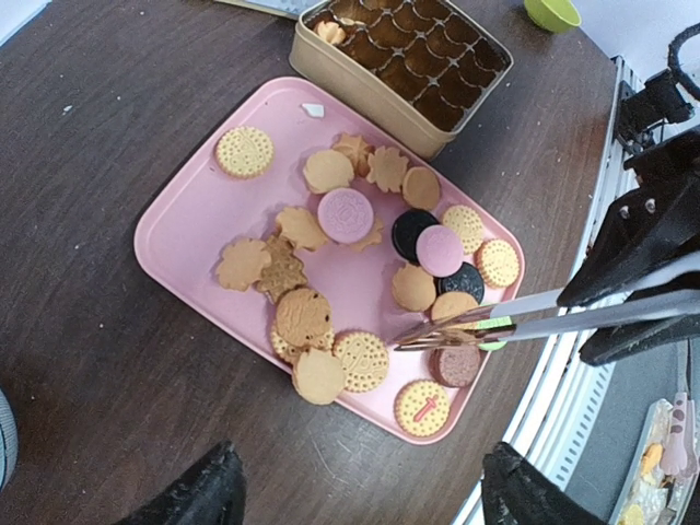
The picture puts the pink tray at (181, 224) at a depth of 26 centimeters.
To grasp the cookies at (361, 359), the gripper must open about 4 centimeters.
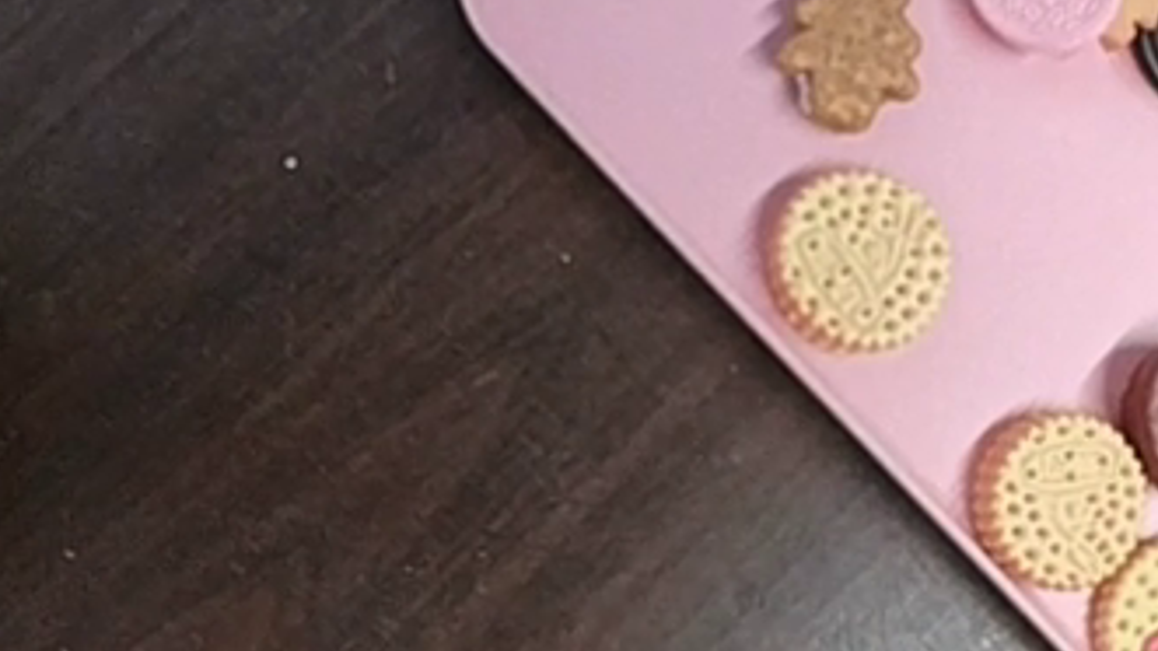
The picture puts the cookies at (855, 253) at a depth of 30 centimeters.
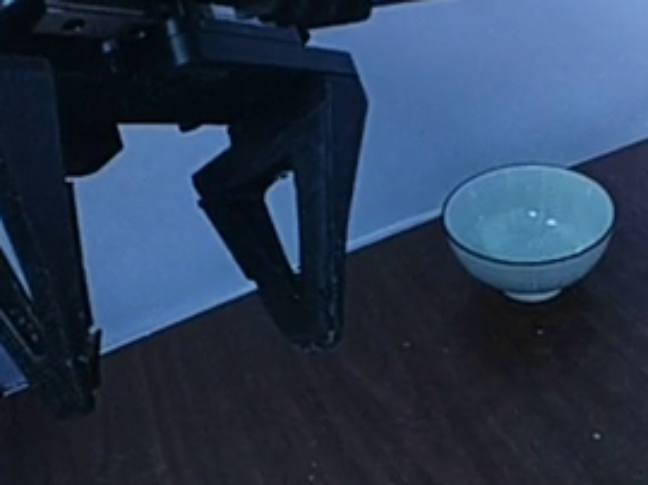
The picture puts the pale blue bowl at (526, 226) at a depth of 55 centimeters.
